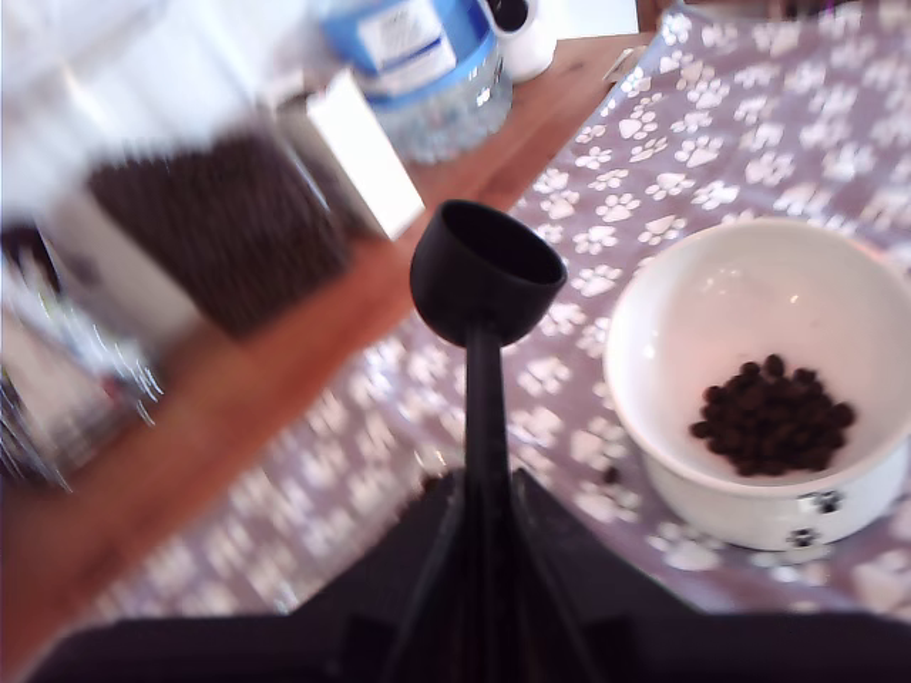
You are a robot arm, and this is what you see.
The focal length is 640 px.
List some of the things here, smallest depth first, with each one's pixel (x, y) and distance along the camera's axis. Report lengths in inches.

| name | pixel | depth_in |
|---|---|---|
| brown kibble | [834, 440] | 11.1 |
| brown kibble | [772, 467] | 11.3 |
| brown kibble | [843, 416] | 11.3 |
| brown kibble | [749, 467] | 11.4 |
| brown kibble | [732, 438] | 11.7 |
| brown kibble | [777, 414] | 11.9 |
| brown kibble | [793, 393] | 12.0 |
| brown kibble | [711, 413] | 12.1 |
| brown kibble | [803, 376] | 12.2 |
| brown kibble | [752, 399] | 12.3 |
| brown kibble | [712, 394] | 12.4 |
| brown kibble | [775, 366] | 12.5 |
| white ceramic bowl | [718, 299] | 12.8 |

